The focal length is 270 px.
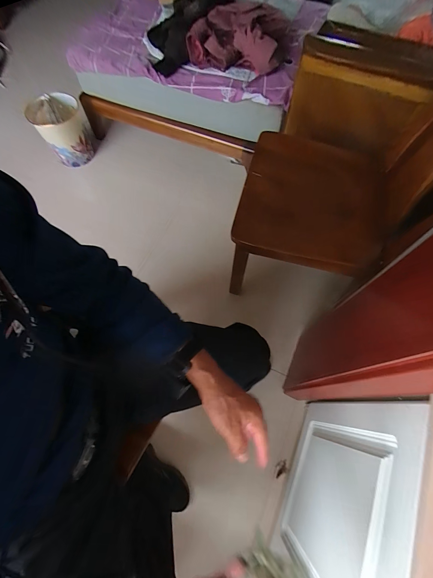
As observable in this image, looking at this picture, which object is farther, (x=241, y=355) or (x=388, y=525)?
(x=241, y=355)

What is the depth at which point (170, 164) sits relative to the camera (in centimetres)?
152.5

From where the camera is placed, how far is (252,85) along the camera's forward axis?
1.07 m

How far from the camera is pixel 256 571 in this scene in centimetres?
32.8

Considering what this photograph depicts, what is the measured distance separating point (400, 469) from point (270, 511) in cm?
60.9

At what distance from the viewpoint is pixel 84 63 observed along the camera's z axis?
1.27 meters

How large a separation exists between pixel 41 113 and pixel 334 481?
1947mm

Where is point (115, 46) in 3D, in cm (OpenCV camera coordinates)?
(-49.2, -118.2, 131.4)

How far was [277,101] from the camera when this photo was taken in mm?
1024

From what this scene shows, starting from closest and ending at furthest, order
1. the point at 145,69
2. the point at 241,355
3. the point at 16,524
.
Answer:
the point at 16,524 → the point at 241,355 → the point at 145,69

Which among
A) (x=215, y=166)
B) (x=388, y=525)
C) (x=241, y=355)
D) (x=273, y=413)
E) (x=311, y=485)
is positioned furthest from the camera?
(x=215, y=166)

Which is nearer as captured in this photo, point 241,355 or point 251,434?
point 251,434

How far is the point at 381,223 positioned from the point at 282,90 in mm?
697

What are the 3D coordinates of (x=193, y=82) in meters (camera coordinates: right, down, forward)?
(-0.097, -0.866, 1.131)

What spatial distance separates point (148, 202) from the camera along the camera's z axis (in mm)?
1814

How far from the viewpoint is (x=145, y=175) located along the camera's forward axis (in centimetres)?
166.9

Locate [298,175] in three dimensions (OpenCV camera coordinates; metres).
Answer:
(0.254, -0.350, 0.833)

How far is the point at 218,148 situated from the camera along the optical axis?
4.242 ft

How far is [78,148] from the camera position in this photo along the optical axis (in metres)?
1.41

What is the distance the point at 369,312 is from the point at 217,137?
3.333 ft

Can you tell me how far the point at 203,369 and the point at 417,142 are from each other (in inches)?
33.63

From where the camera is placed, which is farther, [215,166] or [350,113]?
[215,166]

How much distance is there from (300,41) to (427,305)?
123.6cm
